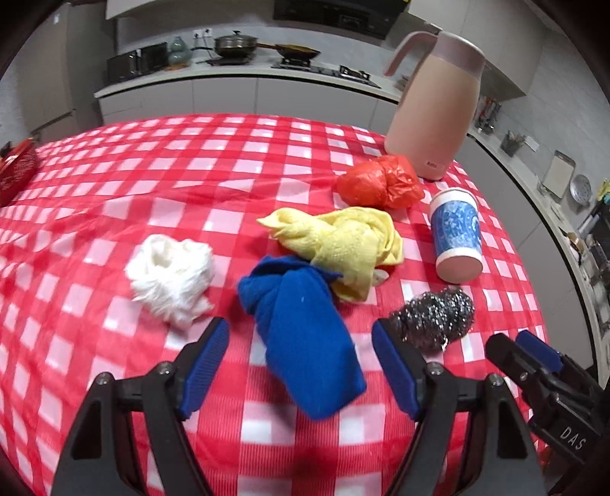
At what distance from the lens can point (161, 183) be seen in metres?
0.239

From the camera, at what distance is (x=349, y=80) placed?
3.687 ft

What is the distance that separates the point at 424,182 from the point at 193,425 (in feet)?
1.380

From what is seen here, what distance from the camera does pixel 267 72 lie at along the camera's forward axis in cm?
106.8

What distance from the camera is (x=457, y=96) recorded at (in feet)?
0.690

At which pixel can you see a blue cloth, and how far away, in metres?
(305, 336), 0.122 metres

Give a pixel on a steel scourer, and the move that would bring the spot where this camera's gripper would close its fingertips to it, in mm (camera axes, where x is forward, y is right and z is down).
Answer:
[435,321], offset (11, 98, 9)

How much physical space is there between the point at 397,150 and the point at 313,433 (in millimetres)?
391

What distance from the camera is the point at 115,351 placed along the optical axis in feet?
0.415

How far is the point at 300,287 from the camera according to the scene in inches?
5.23

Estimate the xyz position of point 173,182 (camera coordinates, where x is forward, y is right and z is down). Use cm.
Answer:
(24.2, -14.9, -9.3)

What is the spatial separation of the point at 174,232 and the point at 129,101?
179.9 centimetres

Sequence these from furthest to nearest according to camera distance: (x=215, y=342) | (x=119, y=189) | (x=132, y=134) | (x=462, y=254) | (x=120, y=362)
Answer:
(x=132, y=134), (x=119, y=189), (x=462, y=254), (x=120, y=362), (x=215, y=342)

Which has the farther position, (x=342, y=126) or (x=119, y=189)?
(x=342, y=126)

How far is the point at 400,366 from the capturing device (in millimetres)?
79

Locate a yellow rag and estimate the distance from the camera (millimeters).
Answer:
(343, 244), 152 millimeters

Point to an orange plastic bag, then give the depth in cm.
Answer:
(377,183), 22.8 cm

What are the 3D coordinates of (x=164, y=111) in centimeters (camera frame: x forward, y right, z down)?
(119.2, -93.0, -104.3)

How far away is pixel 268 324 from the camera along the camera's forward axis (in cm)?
12.5

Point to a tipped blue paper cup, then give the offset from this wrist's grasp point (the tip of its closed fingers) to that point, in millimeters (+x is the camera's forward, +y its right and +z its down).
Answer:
(456, 232), offset (56, 154, -61)

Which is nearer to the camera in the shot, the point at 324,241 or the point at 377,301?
the point at 324,241

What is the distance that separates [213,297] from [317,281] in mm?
84

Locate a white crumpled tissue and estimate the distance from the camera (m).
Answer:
(172, 278), 0.128 m
